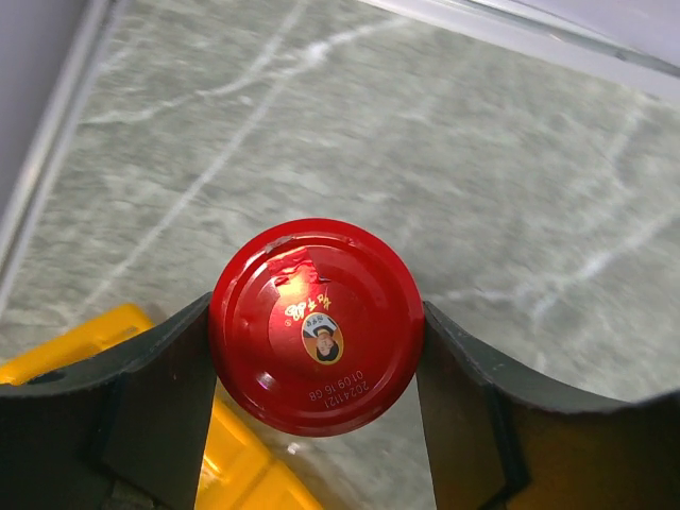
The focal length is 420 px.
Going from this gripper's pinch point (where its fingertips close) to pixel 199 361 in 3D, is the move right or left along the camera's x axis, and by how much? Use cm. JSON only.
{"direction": "left", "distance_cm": 3.2}

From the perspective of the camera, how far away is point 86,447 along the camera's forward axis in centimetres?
6.3

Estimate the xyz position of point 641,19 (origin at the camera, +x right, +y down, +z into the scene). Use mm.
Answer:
(182, -143, 248)

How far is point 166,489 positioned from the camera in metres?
0.093

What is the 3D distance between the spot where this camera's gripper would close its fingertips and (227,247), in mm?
133

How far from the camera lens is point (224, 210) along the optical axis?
265 millimetres

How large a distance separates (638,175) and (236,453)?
0.290 m

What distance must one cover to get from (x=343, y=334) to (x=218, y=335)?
37 mm

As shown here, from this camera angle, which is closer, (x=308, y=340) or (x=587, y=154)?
(x=308, y=340)

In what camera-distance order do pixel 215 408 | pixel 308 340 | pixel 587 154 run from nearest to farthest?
pixel 308 340, pixel 215 408, pixel 587 154

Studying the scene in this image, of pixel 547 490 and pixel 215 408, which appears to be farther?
pixel 215 408

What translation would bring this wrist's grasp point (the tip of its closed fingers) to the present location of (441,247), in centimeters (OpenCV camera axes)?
(7.0, -2.4, 11.1)

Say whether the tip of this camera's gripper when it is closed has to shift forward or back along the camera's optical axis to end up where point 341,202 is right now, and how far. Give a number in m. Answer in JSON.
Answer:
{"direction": "forward", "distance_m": 0.115}

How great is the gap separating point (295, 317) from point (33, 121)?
0.957 ft

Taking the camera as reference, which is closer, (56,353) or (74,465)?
(74,465)

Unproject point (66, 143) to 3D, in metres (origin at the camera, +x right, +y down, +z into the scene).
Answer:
(-0.182, -0.076, 0.276)

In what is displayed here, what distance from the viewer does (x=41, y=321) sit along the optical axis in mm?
264

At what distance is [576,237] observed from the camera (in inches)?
10.17

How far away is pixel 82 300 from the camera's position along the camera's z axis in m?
0.264

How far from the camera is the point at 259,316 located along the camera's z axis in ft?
0.400

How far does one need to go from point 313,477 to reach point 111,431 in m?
0.211

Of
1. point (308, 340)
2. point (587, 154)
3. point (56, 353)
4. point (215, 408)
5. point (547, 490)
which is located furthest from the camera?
point (587, 154)

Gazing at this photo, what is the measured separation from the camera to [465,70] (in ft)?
0.879

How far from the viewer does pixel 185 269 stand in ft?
0.864

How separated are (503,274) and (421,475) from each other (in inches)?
5.22

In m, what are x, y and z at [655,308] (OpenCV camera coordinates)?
(0.195, 0.031, 0.254)

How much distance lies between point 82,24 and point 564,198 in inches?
13.83
